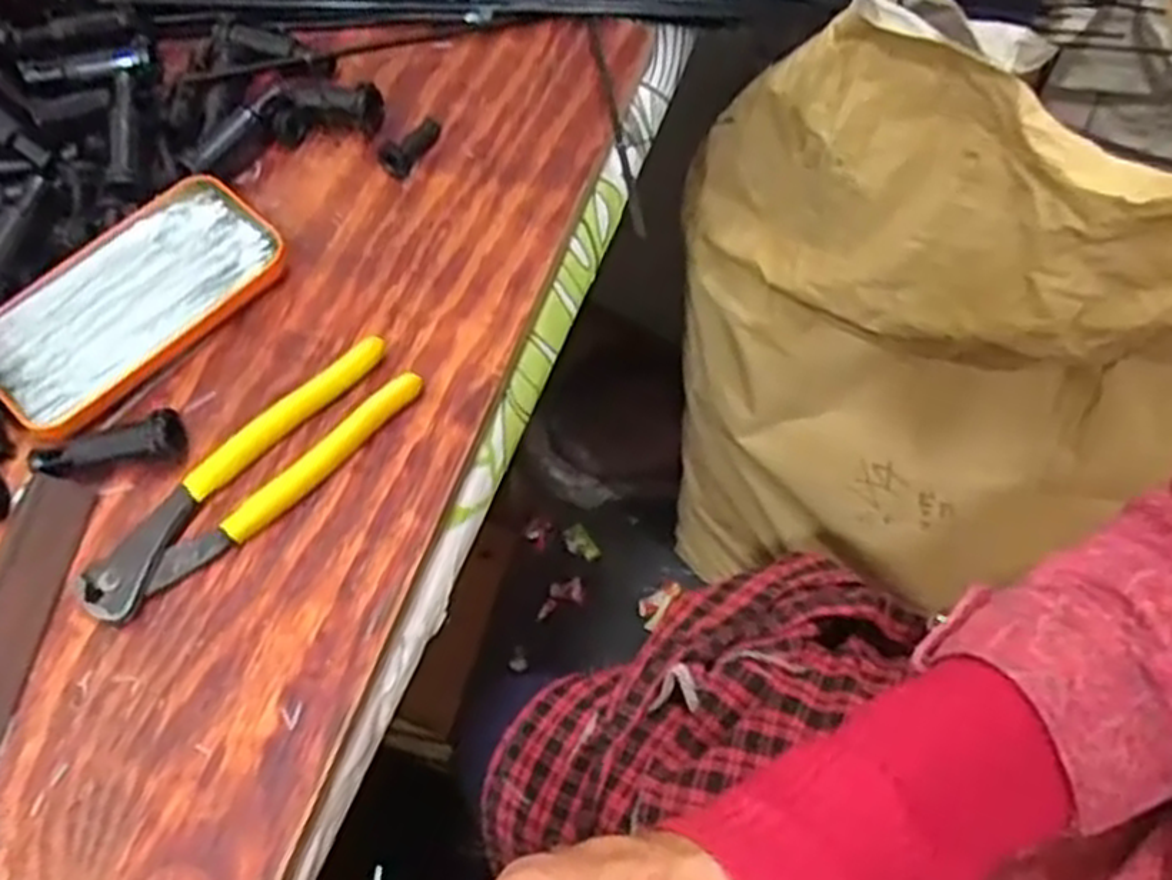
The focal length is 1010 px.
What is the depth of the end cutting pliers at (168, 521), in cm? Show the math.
Opposite edges: (373, 335), (95, 619)
Actual span across the line of sight ≈ 17.4 cm
Span in the image = √((373 - 95)² + (619 - 335)²) = 397 px
Depth = focal length × actual span / span in the image = 1010 × 17.4 / 397 = 44.3 cm
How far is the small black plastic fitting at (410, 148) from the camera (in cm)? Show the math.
Opposite edges: (433, 117), (386, 171)
Actual span across the line of sight ≈ 3.7 cm
Span in the image = √((433 - 386)² + (171 - 117)²) = 72 px
Depth = focal length × actual span / span in the image = 1010 × 3.7 / 72 = 51.9 cm
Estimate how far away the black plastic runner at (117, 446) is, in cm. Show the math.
Opposite edges: (29, 468), (185, 430)
Actual span across the line of sight ≈ 7.1 cm
Span in the image = √((185 - 29)² + (468 - 430)²) = 161 px
Depth = focal length × actual span / span in the image = 1010 × 7.1 / 161 = 44.5 cm
